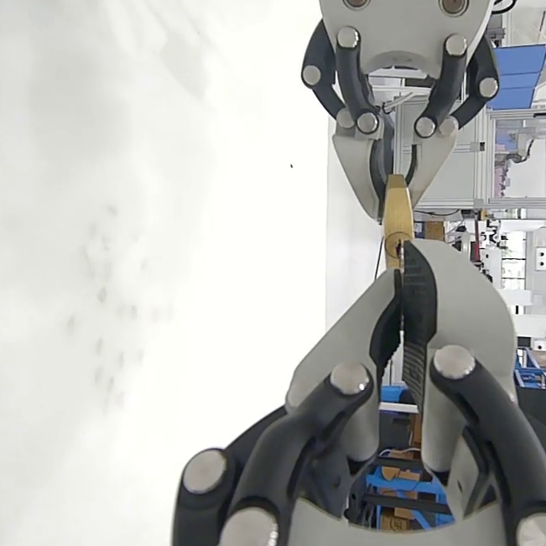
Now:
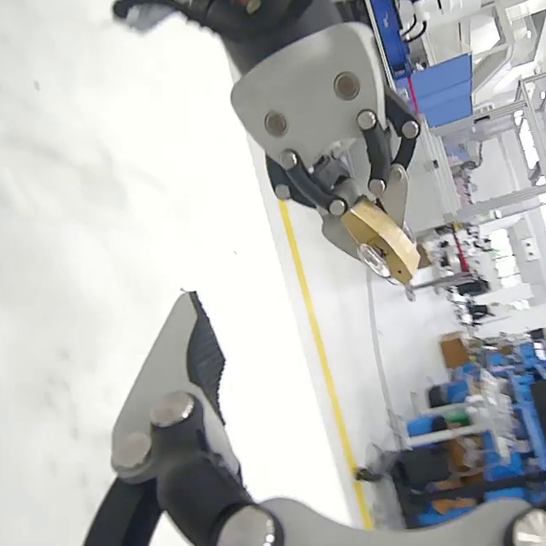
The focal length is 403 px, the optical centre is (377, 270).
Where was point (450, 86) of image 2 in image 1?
[518, 73]
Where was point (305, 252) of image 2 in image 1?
[332, 198]
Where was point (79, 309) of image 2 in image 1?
[135, 170]
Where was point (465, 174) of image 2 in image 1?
[506, 165]
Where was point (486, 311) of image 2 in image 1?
hidden
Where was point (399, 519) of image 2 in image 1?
hidden
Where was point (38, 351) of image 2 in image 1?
[86, 198]
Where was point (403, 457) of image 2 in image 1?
hidden
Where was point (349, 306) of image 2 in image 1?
[355, 263]
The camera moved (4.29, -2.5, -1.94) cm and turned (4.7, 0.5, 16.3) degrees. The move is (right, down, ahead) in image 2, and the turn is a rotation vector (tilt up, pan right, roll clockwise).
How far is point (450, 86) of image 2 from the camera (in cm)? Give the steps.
Match in image 1: (518, 73)
Lens distortion: small
Corrected for the turn = (518, 73) rotated by (-4.7, -0.5, -16.3) degrees = (455, 83)
Parallax in x = 455 - 450 = 5 px, too small to triangulate
Depth ≈ 541.6 cm
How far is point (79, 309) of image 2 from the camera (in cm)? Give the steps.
Match in image 1: (135, 170)
Lens distortion: too large to triangulate
Depth ≈ 27.3 cm
